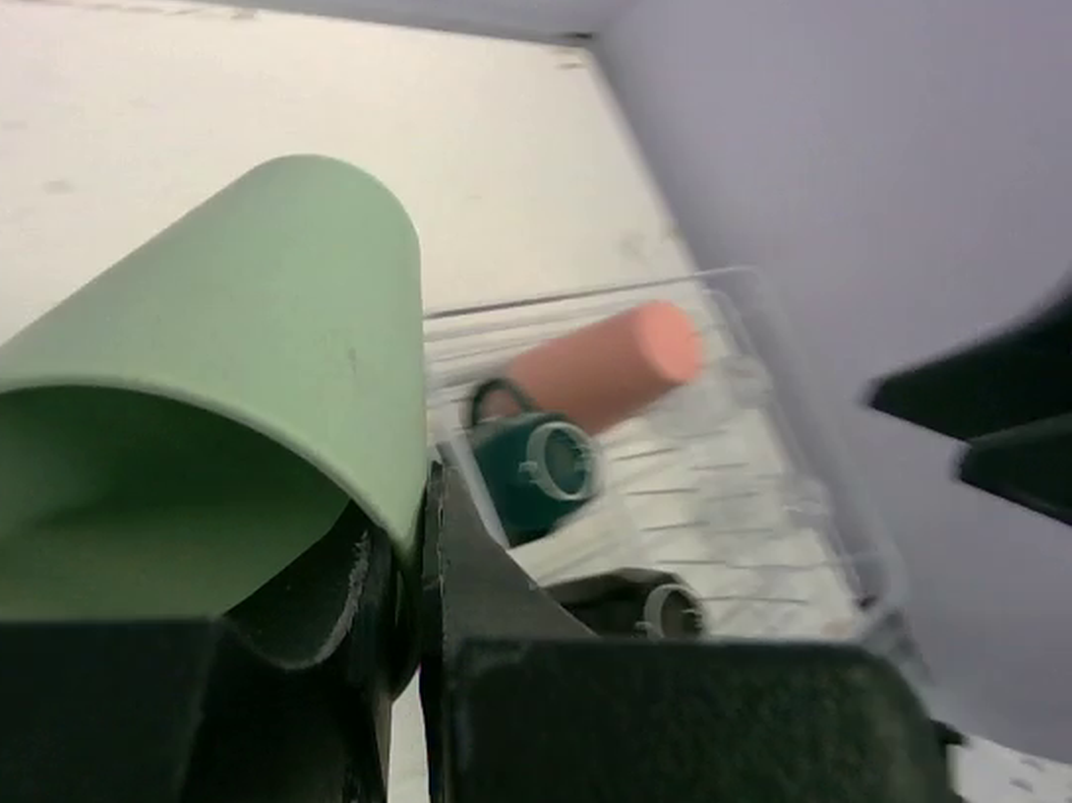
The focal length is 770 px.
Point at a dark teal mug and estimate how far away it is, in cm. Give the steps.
Position in the image: (536, 459)
Opposite edges: (482, 471), (582, 431)
Size in the image = √((582 − 482)² + (471 − 431)²) = 108 px
Real size ≈ 6.5 cm
Distance = focal length × real size ÷ size in the image = 770 × 6.5 ÷ 108 = 46.3 cm
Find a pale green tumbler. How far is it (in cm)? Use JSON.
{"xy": [178, 430], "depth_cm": 17.6}
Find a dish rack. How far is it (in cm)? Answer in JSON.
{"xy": [728, 489], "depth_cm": 75.0}
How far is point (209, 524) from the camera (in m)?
0.169
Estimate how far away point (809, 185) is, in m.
0.808
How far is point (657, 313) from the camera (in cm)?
51.4
